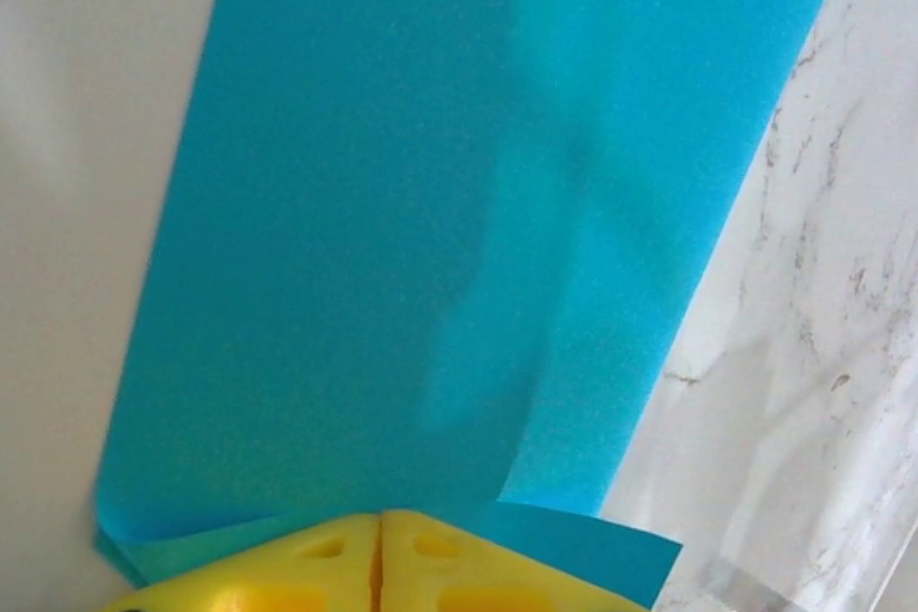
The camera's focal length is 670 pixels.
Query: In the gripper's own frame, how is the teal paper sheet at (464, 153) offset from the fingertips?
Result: right by 1.0 cm, up by 5.3 cm, forward by 0.9 cm
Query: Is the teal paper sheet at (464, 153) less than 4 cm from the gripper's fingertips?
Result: nope
